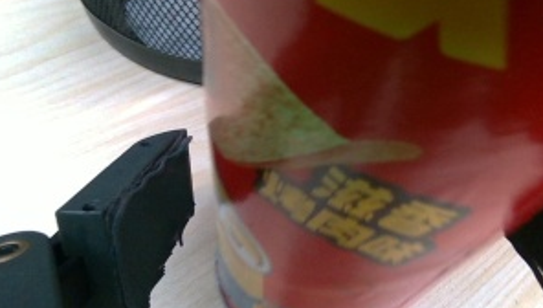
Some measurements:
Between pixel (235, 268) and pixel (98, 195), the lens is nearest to pixel (98, 195).
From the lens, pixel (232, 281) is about 12cm away.
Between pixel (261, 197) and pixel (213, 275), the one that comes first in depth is pixel (261, 197).
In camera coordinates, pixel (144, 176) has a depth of 7cm.
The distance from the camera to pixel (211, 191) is 17cm.
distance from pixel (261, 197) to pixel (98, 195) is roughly 3cm
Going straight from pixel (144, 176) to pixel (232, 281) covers 5cm.
